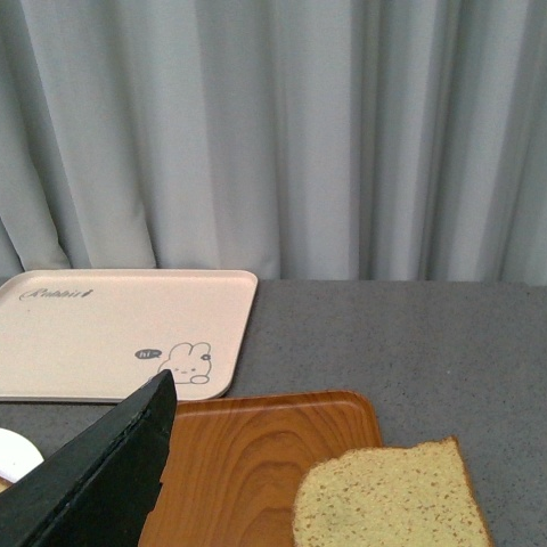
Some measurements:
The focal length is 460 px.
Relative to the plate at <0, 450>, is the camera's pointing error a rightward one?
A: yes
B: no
A
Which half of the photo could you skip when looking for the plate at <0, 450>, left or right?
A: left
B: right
B
